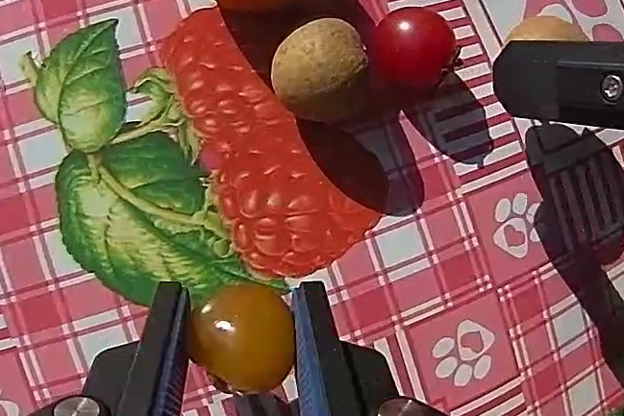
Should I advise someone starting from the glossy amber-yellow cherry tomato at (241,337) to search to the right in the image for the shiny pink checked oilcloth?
yes
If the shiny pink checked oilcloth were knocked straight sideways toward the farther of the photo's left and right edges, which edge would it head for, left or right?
left
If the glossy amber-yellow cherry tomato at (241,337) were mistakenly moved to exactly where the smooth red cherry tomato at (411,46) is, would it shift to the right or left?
right
